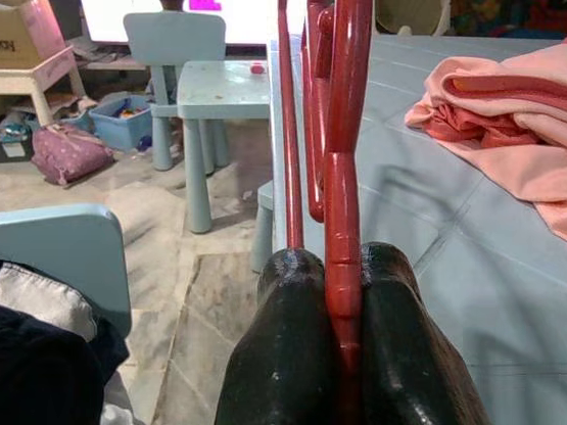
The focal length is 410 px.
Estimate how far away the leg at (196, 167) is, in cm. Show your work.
Physical size ≈ 37.1 cm
Edge pixels: (194, 119), (199, 232)
Size in the image = √((199 − 194)² + (232 − 119)²) = 113 px
Distance from the camera = focal length × physical size / size in the image = 410 × 37.1 / 113 = 134.6 cm
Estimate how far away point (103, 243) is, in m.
0.43
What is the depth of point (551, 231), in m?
0.24
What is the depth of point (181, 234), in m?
1.39
